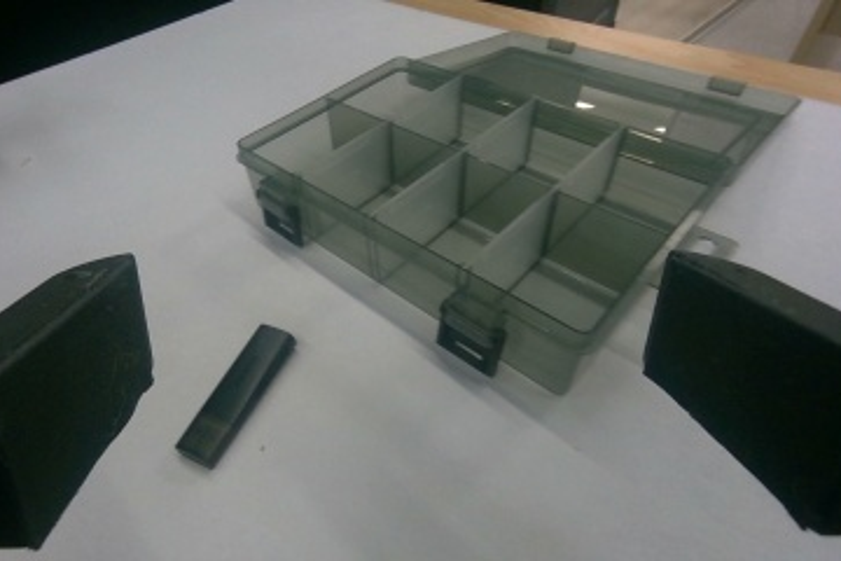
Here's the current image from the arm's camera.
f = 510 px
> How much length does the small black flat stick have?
5.9cm
